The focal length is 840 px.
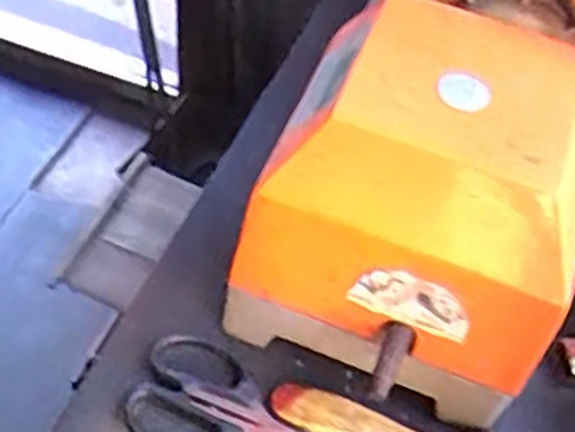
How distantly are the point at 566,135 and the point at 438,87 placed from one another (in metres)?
0.061

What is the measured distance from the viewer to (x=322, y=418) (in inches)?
17.58

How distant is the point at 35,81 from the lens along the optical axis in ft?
5.509

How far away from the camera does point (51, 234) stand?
1.420 meters

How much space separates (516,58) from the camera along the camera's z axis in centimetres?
43.0

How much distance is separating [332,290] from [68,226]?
1.077m

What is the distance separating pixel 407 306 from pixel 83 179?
113.2 centimetres

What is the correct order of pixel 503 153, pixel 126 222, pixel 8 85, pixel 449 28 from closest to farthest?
pixel 503 153, pixel 449 28, pixel 126 222, pixel 8 85

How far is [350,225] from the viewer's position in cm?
39.4

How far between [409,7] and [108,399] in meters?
0.259

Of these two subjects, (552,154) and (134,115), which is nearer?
(552,154)

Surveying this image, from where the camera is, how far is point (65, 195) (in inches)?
56.68

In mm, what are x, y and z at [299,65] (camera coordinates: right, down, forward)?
(8, -110, 636)

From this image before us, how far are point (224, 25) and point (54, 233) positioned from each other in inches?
17.73

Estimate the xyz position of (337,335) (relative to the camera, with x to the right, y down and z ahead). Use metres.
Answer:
(0.026, 0.064, 0.444)

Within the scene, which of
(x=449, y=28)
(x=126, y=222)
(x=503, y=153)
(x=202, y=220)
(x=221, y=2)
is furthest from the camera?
(x=221, y=2)

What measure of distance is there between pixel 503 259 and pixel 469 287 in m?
0.022

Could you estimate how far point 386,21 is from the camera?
44.4cm

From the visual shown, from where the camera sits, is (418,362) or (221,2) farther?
(221,2)

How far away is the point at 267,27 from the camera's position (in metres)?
1.266

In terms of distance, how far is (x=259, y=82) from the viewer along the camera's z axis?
135.1 cm

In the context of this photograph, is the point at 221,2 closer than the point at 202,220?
No

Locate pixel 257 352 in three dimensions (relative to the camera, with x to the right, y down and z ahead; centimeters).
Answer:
(-1.7, 7.8, 47.6)
